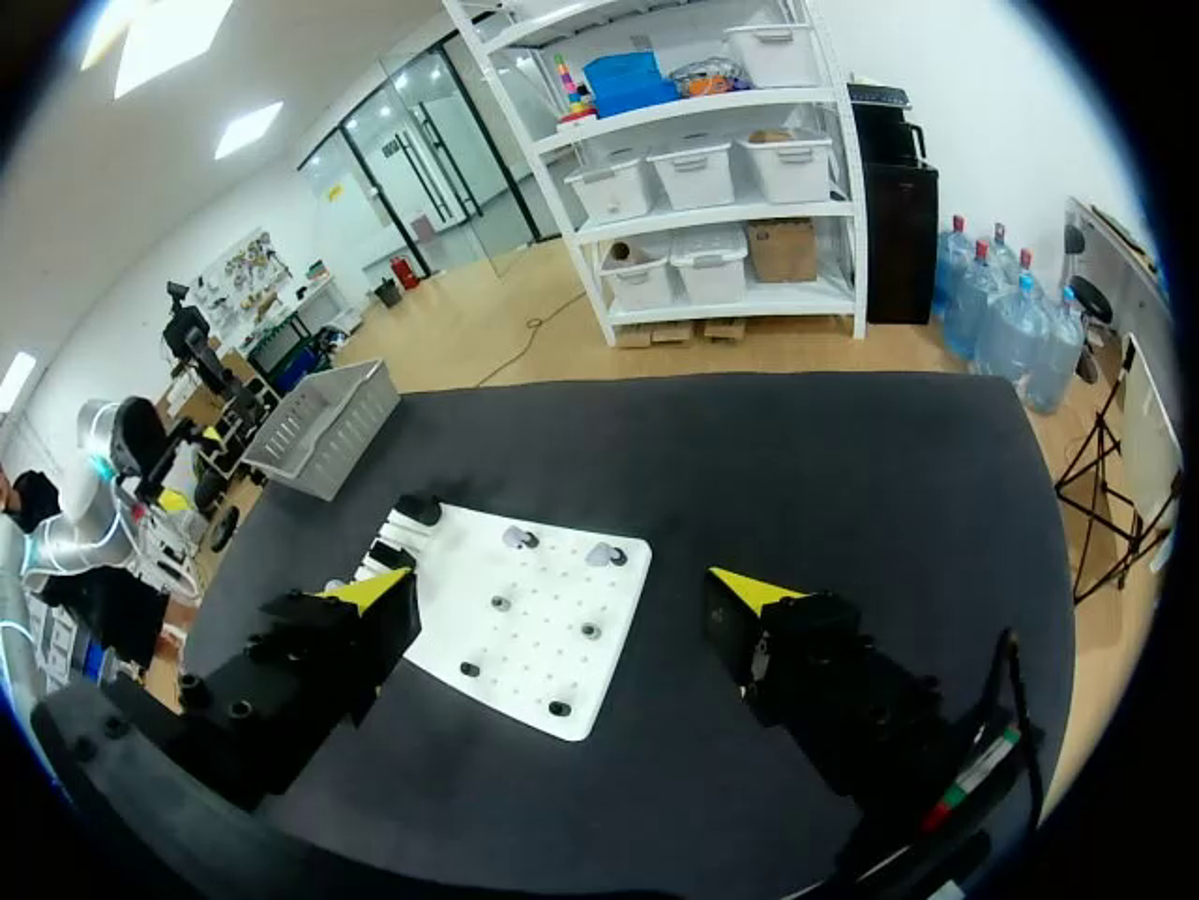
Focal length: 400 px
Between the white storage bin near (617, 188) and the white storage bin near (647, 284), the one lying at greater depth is the white storage bin near (647, 284).
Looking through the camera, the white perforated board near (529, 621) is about 27.7 cm away.
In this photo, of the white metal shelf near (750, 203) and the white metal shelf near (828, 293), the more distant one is the white metal shelf near (828, 293).
